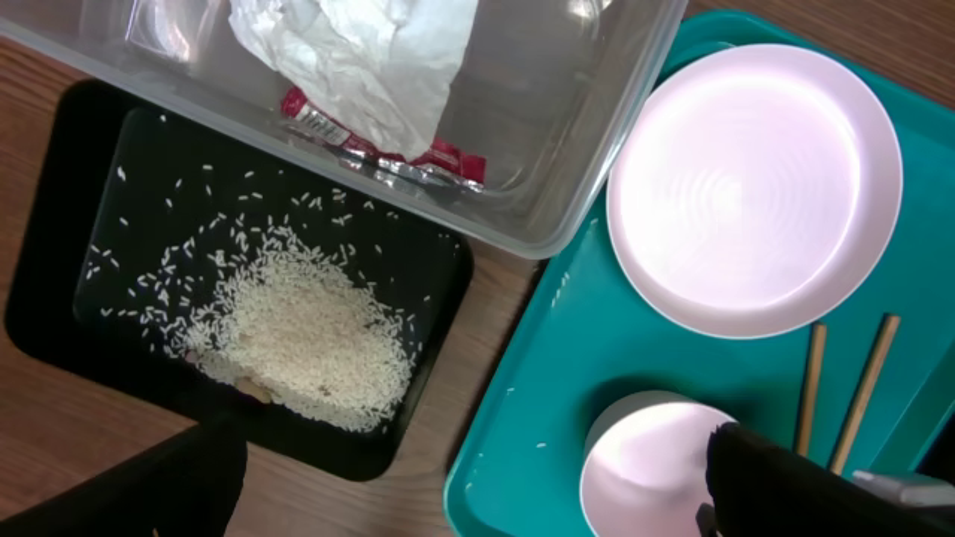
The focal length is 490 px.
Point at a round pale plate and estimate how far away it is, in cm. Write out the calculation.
Position in the image: (754, 191)
Edges: (687, 326), (826, 57)
Size in pixels = sqrt((826 - 687)^2 + (326 - 57)^2) = 303 px
Actual size ≈ 18.7 cm
Distance from the camera = focal length * actual size / size in pixels = 490 * 18.7 / 303 = 30.2 cm
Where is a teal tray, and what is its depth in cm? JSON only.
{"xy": [594, 351], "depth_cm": 34.8}
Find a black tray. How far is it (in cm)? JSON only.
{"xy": [84, 348], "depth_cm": 34.4}
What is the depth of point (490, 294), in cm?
34.6
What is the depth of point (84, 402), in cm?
36.5
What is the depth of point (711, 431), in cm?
35.1
